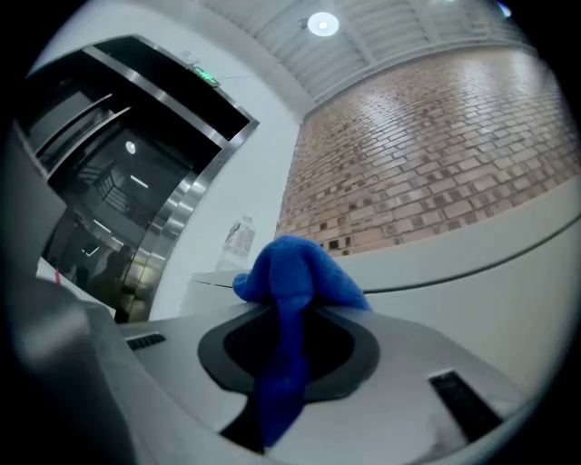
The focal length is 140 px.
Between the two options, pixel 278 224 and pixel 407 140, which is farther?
pixel 278 224

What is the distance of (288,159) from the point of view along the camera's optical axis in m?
1.440

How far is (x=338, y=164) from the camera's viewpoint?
2.819ft

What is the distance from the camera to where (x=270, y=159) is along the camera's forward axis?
118.7cm

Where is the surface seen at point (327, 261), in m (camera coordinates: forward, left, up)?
(0.084, -0.022, -0.019)

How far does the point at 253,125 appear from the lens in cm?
106.4

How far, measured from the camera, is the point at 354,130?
930 mm

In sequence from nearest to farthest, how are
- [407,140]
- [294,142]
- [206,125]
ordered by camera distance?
1. [407,140]
2. [206,125]
3. [294,142]

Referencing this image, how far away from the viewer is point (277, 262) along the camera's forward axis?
8.5 centimetres

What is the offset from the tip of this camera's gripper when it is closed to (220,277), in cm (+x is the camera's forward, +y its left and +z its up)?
(15.4, 14.3, -4.5)

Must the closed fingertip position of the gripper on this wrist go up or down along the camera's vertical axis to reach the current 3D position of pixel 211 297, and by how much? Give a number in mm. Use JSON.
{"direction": "down", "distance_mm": 87}

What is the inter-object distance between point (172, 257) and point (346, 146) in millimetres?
1246

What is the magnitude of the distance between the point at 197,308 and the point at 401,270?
1.354ft

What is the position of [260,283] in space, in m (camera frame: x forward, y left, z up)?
(0.095, 0.023, -0.038)

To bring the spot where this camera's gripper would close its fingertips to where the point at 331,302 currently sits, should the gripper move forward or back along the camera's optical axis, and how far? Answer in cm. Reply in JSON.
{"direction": "back", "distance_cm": 2.4}

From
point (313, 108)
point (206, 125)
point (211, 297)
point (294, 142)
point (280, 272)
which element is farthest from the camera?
point (313, 108)

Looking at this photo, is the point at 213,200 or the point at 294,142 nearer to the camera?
the point at 213,200

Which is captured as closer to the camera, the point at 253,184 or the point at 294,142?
the point at 253,184

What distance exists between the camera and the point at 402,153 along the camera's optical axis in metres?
0.533

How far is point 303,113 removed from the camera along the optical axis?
2544 mm

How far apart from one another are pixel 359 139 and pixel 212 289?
3.873 ft

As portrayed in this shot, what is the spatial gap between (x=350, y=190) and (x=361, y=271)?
685 mm

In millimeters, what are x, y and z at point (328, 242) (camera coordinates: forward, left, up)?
(627, -171, -52)

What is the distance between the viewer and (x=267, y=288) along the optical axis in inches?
3.69

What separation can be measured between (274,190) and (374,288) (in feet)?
3.606

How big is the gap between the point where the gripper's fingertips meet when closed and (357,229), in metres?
0.532

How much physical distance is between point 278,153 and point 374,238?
4.194 feet
